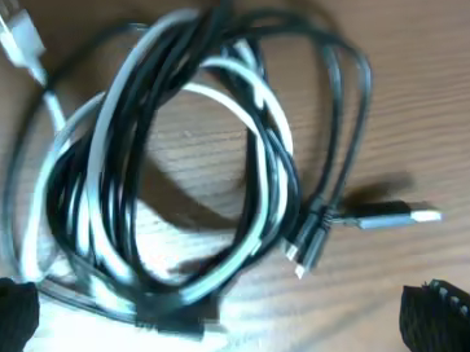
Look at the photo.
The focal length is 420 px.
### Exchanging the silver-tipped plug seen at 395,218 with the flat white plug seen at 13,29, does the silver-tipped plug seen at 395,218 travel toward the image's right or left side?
left

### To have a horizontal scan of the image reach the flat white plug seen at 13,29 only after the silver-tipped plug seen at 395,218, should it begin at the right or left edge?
right

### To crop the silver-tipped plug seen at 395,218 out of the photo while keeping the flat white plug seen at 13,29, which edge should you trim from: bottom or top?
bottom

